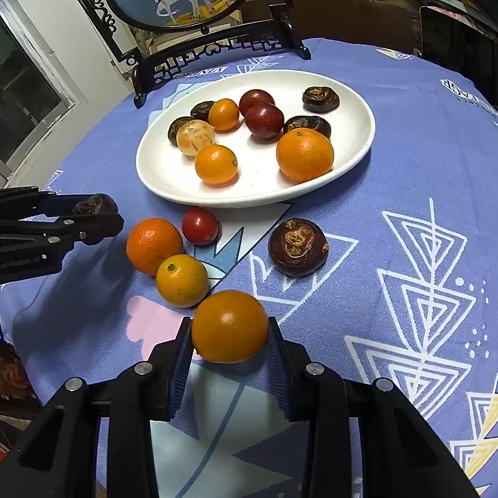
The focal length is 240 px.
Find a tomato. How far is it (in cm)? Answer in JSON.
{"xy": [199, 224], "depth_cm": 17.5}
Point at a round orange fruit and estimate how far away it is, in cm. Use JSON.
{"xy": [305, 154], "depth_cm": 15.2}
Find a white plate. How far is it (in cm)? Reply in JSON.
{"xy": [163, 168], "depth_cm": 23.8}
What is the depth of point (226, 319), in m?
0.100
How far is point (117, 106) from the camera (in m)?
0.464
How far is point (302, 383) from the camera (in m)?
0.071
